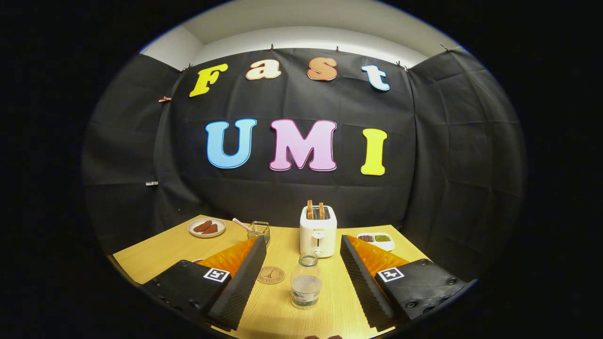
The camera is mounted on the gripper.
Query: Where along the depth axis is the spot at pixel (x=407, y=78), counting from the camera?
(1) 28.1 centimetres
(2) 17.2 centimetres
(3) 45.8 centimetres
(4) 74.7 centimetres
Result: 4
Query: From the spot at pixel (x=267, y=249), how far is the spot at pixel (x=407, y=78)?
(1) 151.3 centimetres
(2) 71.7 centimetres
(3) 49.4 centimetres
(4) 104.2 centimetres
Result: 1
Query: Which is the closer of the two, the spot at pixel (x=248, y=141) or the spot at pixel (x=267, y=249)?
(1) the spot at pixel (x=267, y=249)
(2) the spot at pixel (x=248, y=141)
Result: 1
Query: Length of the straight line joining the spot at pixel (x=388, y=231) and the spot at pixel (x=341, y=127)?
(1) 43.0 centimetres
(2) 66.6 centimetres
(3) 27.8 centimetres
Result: 2
